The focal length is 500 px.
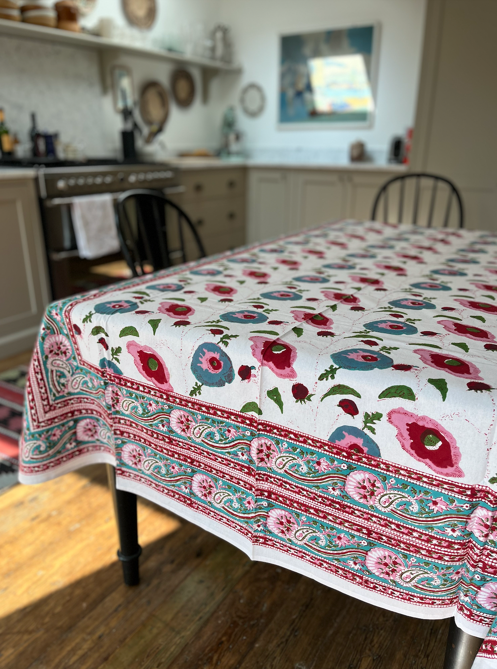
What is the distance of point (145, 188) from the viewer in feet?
10.7

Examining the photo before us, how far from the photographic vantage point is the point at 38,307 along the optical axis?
2.74 metres

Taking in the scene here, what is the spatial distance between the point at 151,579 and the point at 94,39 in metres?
3.17

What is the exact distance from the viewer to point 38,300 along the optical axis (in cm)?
274

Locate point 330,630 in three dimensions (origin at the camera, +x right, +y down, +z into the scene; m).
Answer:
(0.19, 0.67, 1.13)

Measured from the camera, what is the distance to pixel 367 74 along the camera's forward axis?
13.0ft

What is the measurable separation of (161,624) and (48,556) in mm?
391

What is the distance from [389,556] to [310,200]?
3.53m

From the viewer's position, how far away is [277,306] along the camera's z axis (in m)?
1.01

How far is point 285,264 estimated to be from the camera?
1.39 metres

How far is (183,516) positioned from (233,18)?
4.65 m

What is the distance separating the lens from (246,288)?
3.78ft

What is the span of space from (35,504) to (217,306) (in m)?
0.99

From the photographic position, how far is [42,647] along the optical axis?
109 centimetres

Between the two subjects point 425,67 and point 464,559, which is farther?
point 425,67

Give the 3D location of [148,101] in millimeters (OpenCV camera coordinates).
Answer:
(-797, -1855, 3977)

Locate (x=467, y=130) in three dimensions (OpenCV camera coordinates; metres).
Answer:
(1.31, -1.23, 3.01)

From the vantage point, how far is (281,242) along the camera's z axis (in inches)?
66.4

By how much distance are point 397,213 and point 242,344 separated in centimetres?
305

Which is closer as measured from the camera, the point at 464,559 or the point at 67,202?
the point at 464,559

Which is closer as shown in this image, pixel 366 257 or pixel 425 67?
pixel 366 257

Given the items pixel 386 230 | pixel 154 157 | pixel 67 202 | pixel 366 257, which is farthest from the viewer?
pixel 154 157

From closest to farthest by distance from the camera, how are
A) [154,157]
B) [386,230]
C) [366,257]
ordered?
[366,257]
[386,230]
[154,157]
